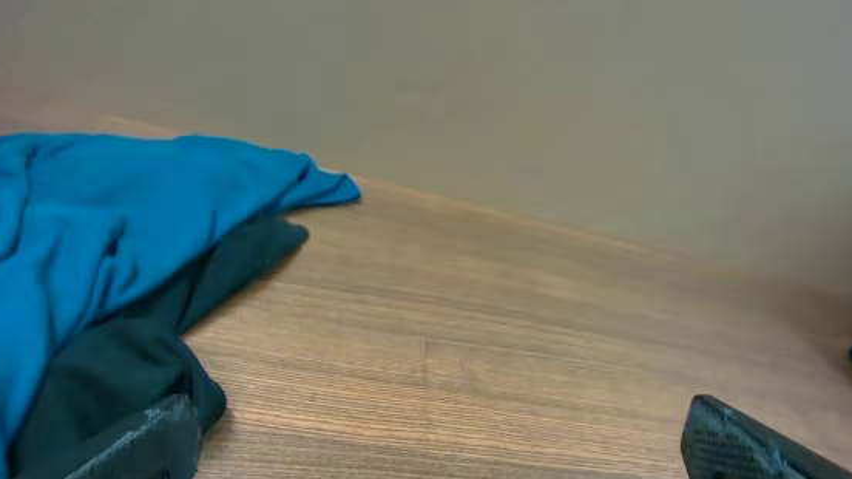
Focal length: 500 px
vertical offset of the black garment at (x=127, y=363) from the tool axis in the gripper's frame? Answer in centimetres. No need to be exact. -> Move 9 centimetres down.
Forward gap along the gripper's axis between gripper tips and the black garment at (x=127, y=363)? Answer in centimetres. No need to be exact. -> Still 12 centimetres.
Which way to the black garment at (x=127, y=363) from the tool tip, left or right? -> left
